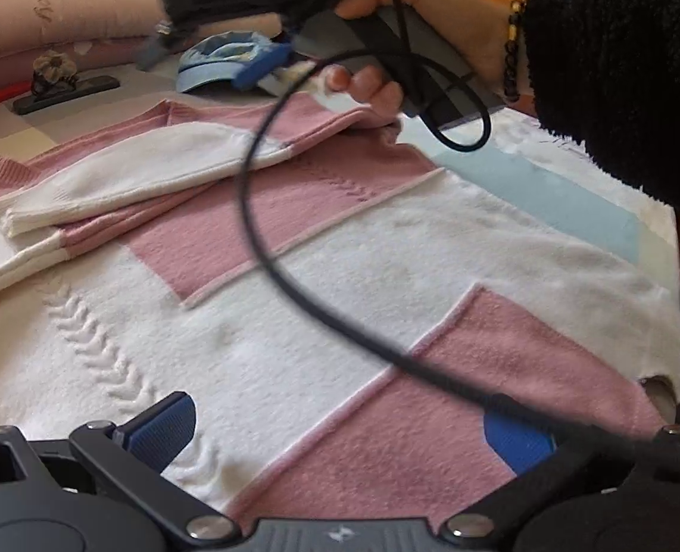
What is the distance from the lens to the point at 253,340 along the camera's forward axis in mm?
202

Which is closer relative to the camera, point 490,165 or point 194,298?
point 194,298

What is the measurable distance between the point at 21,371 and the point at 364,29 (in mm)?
237

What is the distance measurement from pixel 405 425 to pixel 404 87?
17.0 centimetres

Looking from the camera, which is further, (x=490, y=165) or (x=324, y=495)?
(x=490, y=165)

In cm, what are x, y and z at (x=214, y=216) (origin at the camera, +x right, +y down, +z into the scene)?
(-8.2, -3.9, 28.2)

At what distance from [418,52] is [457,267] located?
136 mm

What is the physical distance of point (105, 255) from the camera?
234 mm

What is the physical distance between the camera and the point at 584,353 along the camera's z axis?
229 mm

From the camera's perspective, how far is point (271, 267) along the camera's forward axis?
0.801ft

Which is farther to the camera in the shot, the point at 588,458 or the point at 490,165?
the point at 490,165

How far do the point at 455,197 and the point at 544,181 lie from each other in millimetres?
165

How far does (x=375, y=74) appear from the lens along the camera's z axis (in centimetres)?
22.0

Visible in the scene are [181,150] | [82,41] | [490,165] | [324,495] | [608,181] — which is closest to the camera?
[324,495]

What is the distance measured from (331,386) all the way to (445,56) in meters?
0.174

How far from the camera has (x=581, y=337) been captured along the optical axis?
0.787 feet

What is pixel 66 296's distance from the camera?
0.202 metres

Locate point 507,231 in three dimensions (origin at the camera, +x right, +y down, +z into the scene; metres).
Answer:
(0.134, -0.036, 0.340)

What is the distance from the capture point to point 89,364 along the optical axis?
0.172 meters

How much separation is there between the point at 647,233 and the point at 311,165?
379mm

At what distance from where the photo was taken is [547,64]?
0.184m

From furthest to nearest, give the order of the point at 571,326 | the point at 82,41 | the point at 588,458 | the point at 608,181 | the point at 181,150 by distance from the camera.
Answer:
the point at 82,41 → the point at 608,181 → the point at 181,150 → the point at 571,326 → the point at 588,458

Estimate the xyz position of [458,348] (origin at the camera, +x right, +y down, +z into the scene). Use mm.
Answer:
(60, 36, 219)
